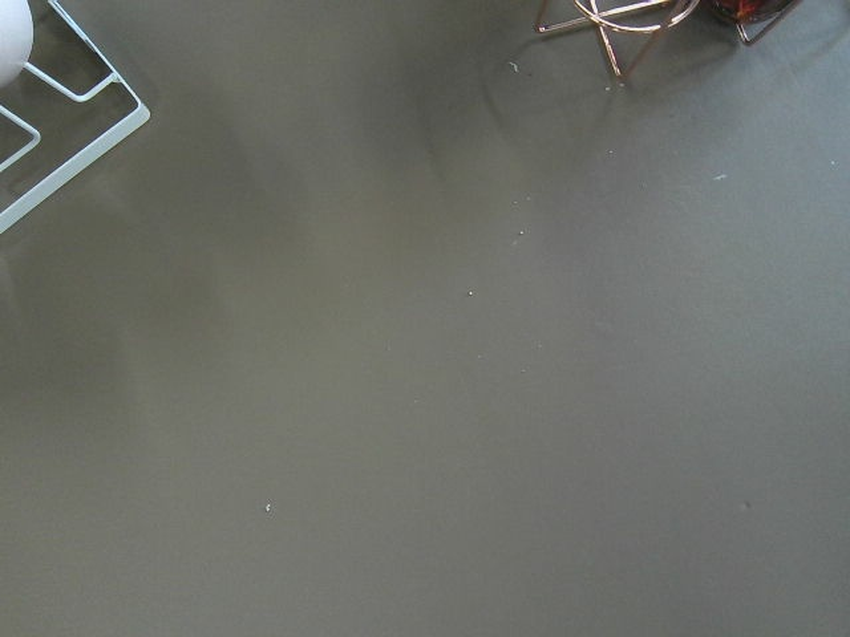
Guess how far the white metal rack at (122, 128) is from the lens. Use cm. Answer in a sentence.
The depth at the white metal rack at (122, 128) is 36.4cm.
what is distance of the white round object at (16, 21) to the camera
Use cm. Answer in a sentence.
In this image, the depth of the white round object at (16, 21) is roughly 28.0cm.
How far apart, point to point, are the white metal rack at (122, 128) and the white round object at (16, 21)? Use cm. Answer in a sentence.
As the crow flies, the white metal rack at (122, 128) to the white round object at (16, 21) is 8.7cm.
